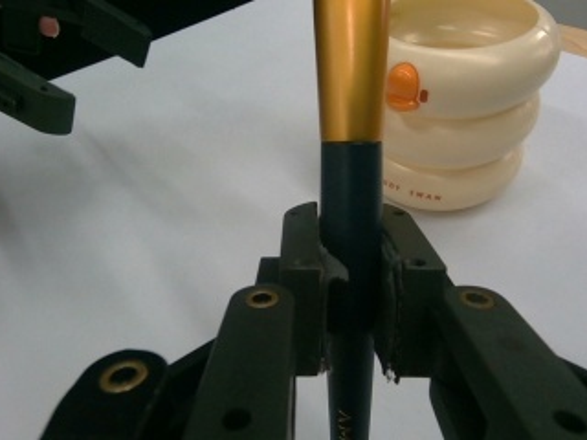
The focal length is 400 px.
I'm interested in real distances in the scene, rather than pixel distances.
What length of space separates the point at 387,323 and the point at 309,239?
0.073 feet

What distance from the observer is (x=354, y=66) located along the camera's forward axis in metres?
0.066

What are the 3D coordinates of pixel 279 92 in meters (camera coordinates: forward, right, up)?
(0.358, -0.012, 0.114)

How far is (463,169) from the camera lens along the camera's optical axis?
0.211m

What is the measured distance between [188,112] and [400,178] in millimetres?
212

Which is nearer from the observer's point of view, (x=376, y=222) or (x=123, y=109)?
(x=376, y=222)

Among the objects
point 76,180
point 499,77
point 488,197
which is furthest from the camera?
point 76,180

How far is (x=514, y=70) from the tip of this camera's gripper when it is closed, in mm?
124

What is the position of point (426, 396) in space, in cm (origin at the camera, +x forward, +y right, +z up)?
(17.0, 5.8, -7.7)

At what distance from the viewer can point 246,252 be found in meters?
0.239

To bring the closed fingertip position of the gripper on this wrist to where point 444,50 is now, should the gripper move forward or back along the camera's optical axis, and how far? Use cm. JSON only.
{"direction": "forward", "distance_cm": 5.9}

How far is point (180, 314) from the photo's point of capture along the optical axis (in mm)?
217

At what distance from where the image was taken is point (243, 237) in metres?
0.248

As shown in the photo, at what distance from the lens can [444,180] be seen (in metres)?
0.214

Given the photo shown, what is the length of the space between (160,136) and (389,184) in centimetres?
20.1

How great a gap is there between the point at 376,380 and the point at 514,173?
0.469 feet

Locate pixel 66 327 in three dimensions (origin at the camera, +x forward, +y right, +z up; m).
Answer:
(0.222, -0.124, -0.059)

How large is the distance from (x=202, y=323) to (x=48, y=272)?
11.2cm

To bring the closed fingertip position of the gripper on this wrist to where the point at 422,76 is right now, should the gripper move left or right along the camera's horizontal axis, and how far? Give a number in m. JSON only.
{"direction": "right", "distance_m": 0.045}

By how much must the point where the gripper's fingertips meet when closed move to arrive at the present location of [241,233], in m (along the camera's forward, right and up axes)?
(0.138, -0.045, -0.002)

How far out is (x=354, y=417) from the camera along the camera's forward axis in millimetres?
90

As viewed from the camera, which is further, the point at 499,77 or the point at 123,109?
the point at 123,109

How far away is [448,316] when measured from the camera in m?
0.065

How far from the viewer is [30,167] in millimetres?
325

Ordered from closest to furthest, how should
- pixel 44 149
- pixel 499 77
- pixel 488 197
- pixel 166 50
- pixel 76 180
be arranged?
1. pixel 499 77
2. pixel 488 197
3. pixel 76 180
4. pixel 44 149
5. pixel 166 50

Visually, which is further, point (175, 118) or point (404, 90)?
point (175, 118)

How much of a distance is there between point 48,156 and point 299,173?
21.2 centimetres
